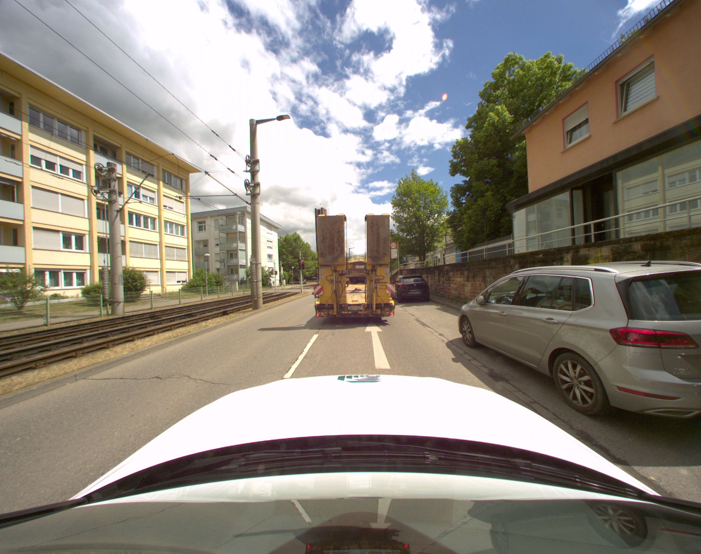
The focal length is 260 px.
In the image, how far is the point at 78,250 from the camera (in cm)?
1983

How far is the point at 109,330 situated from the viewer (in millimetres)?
8568

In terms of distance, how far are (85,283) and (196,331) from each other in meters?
20.4

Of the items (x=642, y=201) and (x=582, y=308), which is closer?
(x=582, y=308)

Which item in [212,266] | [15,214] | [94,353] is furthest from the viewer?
[212,266]

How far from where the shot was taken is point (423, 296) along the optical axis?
1495cm

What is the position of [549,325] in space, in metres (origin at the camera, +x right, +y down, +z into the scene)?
(2.35, 0.60, 3.19)

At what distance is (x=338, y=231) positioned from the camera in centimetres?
820

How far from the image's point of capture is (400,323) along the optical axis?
8.43 m

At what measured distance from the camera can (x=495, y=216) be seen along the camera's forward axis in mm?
16674

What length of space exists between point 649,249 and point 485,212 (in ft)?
37.9

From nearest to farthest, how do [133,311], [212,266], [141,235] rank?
[133,311] → [141,235] → [212,266]

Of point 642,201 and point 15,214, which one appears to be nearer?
point 642,201

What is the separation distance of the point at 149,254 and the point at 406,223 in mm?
24857

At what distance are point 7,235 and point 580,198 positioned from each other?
30641mm

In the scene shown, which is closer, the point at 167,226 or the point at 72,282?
the point at 72,282

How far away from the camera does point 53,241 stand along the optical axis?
58.8 feet

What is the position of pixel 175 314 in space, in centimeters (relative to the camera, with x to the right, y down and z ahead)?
(-945, 204, 1375)

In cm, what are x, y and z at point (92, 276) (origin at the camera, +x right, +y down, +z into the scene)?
(-2013, 9, 2006)

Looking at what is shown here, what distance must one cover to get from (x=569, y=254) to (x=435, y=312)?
5246mm

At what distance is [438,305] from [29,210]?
25.4 meters

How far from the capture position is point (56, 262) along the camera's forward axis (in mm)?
17962

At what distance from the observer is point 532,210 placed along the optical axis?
11792mm
